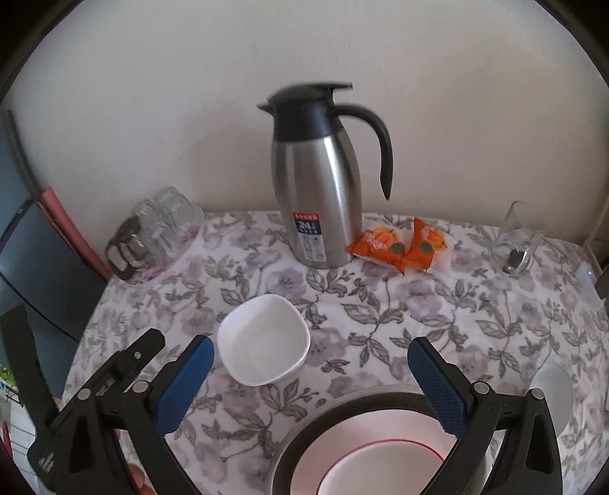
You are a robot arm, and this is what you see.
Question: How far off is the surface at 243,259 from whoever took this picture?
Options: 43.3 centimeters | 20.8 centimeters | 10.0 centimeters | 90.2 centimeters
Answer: 43.3 centimeters

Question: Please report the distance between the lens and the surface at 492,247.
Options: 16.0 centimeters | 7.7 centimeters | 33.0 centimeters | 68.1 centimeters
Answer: 33.0 centimeters

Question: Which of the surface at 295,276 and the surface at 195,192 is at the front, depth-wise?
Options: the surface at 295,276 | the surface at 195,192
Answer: the surface at 295,276

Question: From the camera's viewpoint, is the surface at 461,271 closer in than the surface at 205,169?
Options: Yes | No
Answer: Yes

